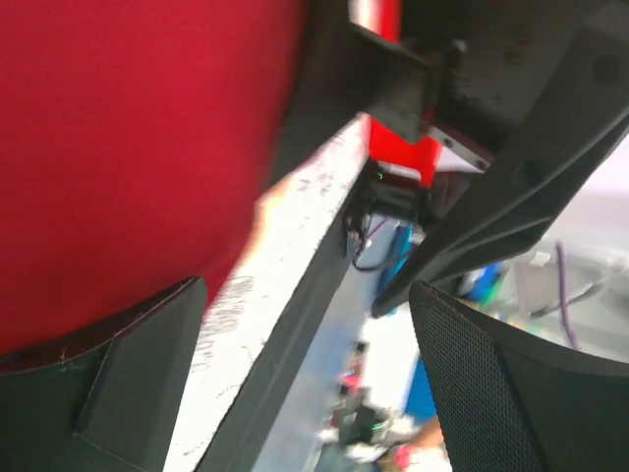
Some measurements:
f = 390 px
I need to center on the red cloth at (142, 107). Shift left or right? Left
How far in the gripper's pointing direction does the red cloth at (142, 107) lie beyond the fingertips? 1.7 centimeters
